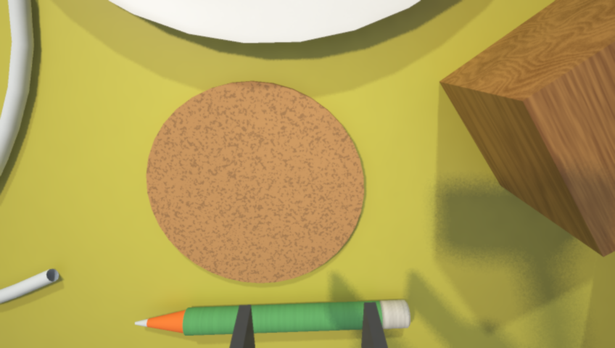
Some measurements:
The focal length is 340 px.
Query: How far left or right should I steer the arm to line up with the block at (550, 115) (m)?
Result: 0.066 metres to the right
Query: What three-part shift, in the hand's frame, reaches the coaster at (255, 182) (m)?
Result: 0.024 metres to the left, 0.019 metres up, 0.067 metres forward
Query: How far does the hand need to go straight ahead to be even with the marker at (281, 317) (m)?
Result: approximately 0.055 metres
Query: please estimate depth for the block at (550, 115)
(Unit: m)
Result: approximately 0.093 metres
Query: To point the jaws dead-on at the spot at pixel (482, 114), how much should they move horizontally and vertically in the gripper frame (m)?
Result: 0.065 metres to the right, 0.056 metres up
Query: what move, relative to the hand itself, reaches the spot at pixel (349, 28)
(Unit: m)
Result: 0.016 metres to the right, 0.085 metres up, 0.057 metres forward
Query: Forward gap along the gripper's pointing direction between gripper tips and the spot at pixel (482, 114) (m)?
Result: approximately 0.044 metres
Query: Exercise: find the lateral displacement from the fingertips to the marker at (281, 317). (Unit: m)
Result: 0.013 metres to the left
